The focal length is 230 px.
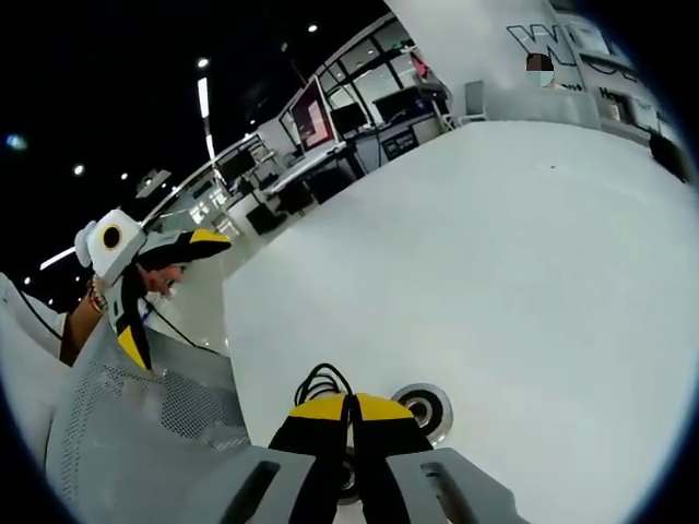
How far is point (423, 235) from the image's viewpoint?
28.3cm

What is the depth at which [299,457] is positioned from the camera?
49 mm

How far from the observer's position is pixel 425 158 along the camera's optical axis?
0.538 meters

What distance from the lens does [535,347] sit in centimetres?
12.1

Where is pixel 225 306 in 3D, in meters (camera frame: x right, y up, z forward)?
(-0.242, -0.053, 0.393)

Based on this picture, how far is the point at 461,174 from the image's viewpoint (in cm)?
37.8

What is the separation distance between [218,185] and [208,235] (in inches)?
184.58

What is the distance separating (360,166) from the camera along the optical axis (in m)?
0.773

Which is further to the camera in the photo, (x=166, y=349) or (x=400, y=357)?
(x=166, y=349)

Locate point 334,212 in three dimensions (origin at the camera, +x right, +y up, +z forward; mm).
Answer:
(-38, 146, 493)

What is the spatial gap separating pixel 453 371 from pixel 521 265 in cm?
12.4

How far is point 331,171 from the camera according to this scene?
2303 millimetres

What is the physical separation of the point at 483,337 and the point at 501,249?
0.356 ft

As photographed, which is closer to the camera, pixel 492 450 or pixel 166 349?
pixel 492 450

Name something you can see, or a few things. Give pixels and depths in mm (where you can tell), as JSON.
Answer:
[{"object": "wheel", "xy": [424, 406], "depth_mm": 117}, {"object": "pinched ring", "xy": [321, 381]}]

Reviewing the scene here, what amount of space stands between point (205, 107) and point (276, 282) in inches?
129.69

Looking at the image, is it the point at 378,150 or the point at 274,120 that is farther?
the point at 274,120

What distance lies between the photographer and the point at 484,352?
0.142m
